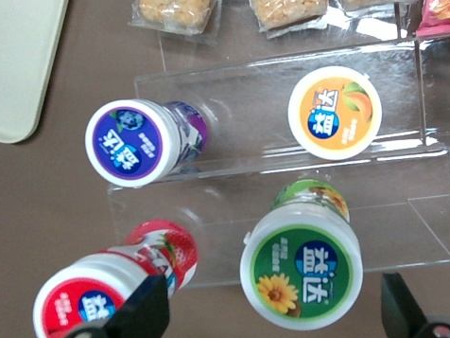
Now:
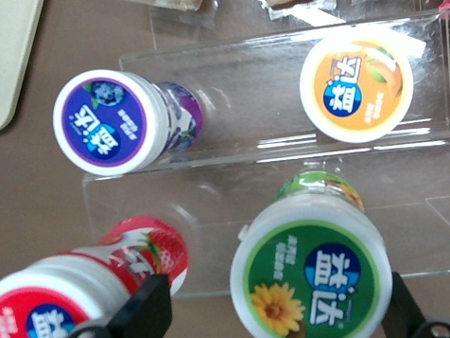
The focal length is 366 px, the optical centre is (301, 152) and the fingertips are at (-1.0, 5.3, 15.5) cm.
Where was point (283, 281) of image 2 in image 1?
[280, 272]
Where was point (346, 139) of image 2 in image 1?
[327, 157]
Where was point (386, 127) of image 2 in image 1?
[359, 146]
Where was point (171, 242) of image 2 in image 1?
[183, 241]
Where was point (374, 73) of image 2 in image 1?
[349, 103]
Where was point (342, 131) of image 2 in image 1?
[324, 150]
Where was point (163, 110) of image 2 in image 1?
[175, 131]
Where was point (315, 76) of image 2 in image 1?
[300, 104]
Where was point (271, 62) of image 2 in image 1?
[267, 83]
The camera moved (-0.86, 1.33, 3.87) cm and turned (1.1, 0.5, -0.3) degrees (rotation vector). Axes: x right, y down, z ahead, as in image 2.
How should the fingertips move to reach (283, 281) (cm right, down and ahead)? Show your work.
Same point in image 1: (280, 272)
Lens distortion: small
With the camera's turn undone = (280, 272) rotated by (-1.1, -0.5, 0.3) degrees = (276, 280)
Disparity in x = 276 - 283 = -7 px, too small to triangulate
Depth ~ 12.1 cm
Right of the camera = (x - centre x) * depth / focal length = (283 - 301) * 12.1 / 366 = -0.6 cm
Down from the camera = (y - centre y) * depth / focal length = (281 - 152) * 12.1 / 366 = 4.3 cm
From the fingertips = (right, down, depth) - fingertips = (-0.6, 4.3, 12.1) - (-1.0, 5.3, 15.5) = (0.4, -1.0, -3.4) cm
Between the fingers? maybe
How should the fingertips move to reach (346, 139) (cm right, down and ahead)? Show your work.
Same point in image 1: (327, 157)
Lens distortion: small
With the camera's turn undone = (327, 157) rotated by (-1.1, -0.5, 0.3) degrees = (324, 164)
Disparity in y = 164 - 139 = 25 px
Pixels from centre = 164 - 152 = 12 px
Depth = (focal length * move down - pixels from centre * move ahead) / disparity = (366 * 1.33 - 12 * 3.87) / 25 = (486.78 - 46.44) / 25 = 440.34 / 25 = 17.6 cm
Right of the camera = (x - centre x) * depth / focal length = (346 - 301) * 17.6 / 366 = 2.2 cm
Down from the camera = (y - centre y) * depth / focal length = (139 - 152) * 17.6 / 366 = -0.6 cm
From the fingertips = (right, down, depth) - fingertips = (2.2, -0.6, 17.6) - (-1.0, 5.3, 15.5) = (3.2, -5.9, 2.1) cm
Between the fingers? no
